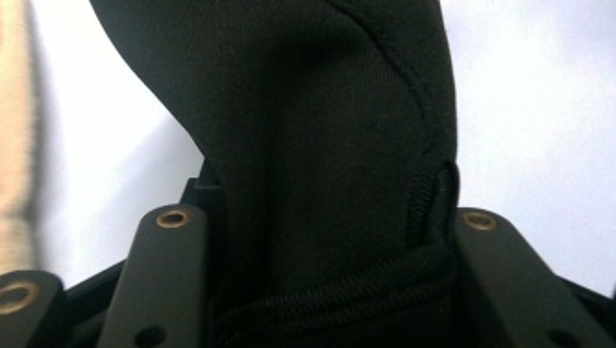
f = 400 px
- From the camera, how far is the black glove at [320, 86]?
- 0.078 metres
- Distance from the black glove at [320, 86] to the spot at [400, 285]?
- 0.039 metres
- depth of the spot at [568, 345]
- 0.056 metres
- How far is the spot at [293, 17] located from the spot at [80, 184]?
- 0.146 metres
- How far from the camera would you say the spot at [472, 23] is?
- 0.203 metres
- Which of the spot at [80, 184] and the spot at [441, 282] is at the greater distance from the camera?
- the spot at [80, 184]
